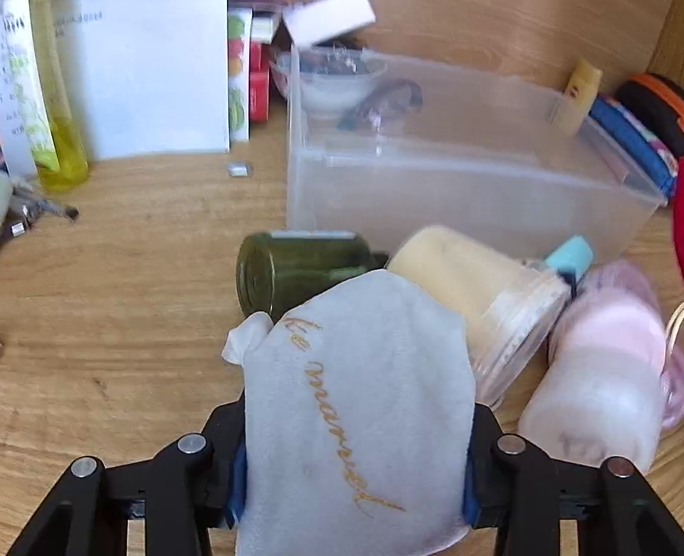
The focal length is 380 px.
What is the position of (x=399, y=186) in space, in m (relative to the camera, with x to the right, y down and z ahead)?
(0.026, -0.042, 0.171)

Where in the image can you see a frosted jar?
(594,402)

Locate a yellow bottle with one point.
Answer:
[43, 80]

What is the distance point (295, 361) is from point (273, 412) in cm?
1.4

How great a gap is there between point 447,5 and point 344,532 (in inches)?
17.23

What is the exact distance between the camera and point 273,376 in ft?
0.283

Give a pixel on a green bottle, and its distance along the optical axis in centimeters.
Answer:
(290,271), 14.3 centimeters

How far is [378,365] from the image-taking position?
8.7 cm

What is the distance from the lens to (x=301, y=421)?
79 millimetres

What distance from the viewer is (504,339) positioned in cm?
11.7

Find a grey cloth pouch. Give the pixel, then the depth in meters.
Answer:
[353, 433], 0.077 meters

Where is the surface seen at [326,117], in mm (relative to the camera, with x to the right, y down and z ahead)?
(-14, -135, 300)

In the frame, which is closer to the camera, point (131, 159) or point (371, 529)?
point (371, 529)

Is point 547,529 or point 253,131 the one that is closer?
point 547,529

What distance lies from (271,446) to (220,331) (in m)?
0.113

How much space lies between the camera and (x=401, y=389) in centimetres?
8.3

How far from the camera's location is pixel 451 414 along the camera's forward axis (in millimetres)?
80

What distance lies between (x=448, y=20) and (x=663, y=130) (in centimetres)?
29.0

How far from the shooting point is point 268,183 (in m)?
0.258

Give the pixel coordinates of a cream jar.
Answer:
(476, 295)

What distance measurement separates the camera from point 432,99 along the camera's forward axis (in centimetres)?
29.2

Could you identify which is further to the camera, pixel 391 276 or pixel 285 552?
pixel 391 276
